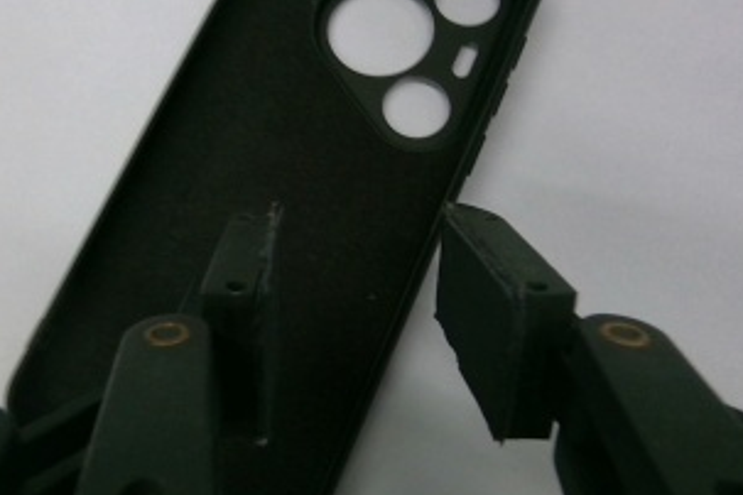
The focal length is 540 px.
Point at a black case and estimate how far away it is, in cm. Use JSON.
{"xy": [268, 133], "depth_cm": 14.3}
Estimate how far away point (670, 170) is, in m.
0.13
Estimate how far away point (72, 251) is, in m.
0.14
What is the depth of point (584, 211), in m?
0.13
